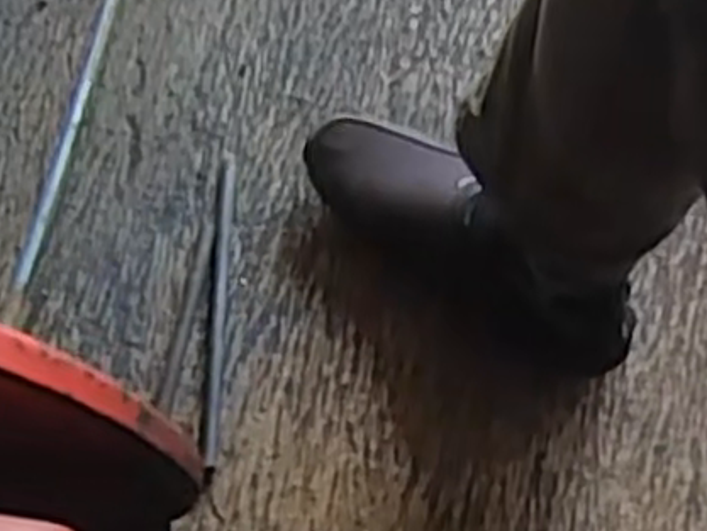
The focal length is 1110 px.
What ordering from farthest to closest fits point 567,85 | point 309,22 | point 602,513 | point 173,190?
point 309,22
point 173,190
point 602,513
point 567,85

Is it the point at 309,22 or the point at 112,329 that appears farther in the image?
the point at 309,22

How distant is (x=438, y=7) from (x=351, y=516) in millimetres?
452

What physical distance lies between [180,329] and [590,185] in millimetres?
341

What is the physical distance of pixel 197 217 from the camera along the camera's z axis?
82.9 centimetres

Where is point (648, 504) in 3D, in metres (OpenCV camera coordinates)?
(0.195, 0.158, 0.734)

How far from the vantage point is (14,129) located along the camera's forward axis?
2.859 ft

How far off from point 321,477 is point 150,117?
0.328m

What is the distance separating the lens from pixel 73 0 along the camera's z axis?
0.940 metres

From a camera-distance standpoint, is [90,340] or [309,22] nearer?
[90,340]

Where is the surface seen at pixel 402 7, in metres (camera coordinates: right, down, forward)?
(0.042, -0.220, 0.945)

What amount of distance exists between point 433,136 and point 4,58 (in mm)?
360

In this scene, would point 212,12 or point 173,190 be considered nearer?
point 173,190

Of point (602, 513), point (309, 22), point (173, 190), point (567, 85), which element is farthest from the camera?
point (309, 22)

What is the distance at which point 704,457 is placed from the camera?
0.750 metres

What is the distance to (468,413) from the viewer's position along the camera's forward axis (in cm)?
76.1

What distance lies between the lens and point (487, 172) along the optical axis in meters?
0.660

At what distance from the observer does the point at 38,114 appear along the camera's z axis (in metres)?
0.882

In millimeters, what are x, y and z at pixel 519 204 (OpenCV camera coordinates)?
(98, -36, 652)

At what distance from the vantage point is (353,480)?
734 mm

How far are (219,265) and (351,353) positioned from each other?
0.119 metres

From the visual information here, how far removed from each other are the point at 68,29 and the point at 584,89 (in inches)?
21.74

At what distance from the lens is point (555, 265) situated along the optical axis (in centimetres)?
65.7
